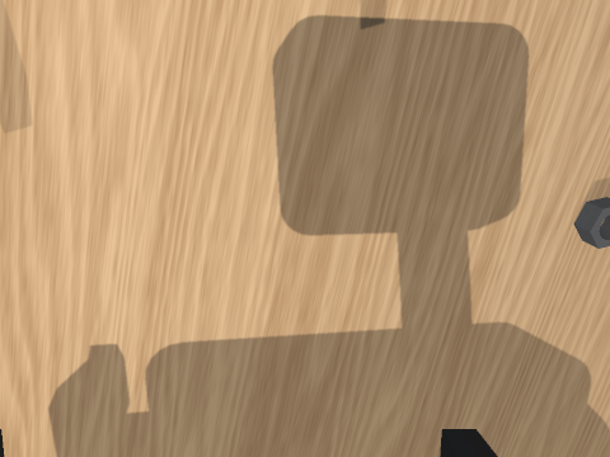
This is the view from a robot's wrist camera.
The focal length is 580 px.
Query: Which lies at a shorter distance from the camera: the nut at pixel x=609, y=227 or pixel x=108, y=291?
Result: pixel x=108, y=291
Query: Quick one: depth of pixel x=150, y=375?
Result: 0.189 meters
Query: Which is further into the scene, pixel x=231, y=330 or pixel x=139, y=126?
Result: pixel x=231, y=330
Query: Give me the direct distance from the nut at pixel x=609, y=227 to pixel x=139, y=126.
Result: 0.176 meters
